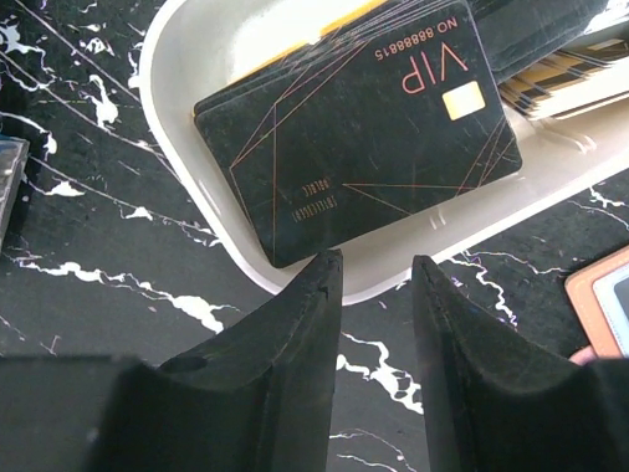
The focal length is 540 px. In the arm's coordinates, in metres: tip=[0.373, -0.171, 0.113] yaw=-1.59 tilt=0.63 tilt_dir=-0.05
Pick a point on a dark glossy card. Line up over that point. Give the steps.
Dark glossy card: pixel (371, 134)
Spot straight below the gripper: (372, 237)
Error right in the image: about 0.000 m
Error up in the image: about 0.033 m
Image right, in the arm's axes = (cos(yaw), sin(yaw)) = (cos(-1.59), sin(-1.59)) = (-0.019, -1.000)
Image up, in the arm's axes = (-sin(yaw), cos(yaw)) = (1.000, -0.019)
Move = error right * image right + error up * image up = 0.000 * (-0.019, -1.000) + 0.033 * (1.000, -0.019) = (0.033, -0.001) m
Goal = tip + move = (0.373, -0.171) + (0.033, -0.001) = (0.406, -0.172) m
Distance to move = sqrt(0.033^2 + (-0.001)^2) = 0.033 m
Lined up before the move (within 0.02 m)? 0.033 >= 0.02, so no
